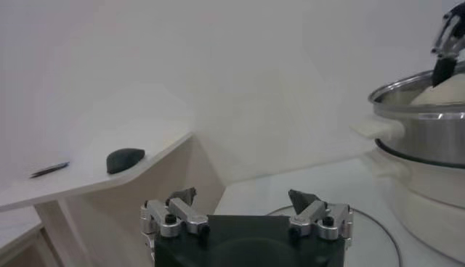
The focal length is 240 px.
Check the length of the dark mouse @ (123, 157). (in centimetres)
8.7 centimetres.
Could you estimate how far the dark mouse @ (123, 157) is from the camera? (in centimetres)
53.7 centimetres.
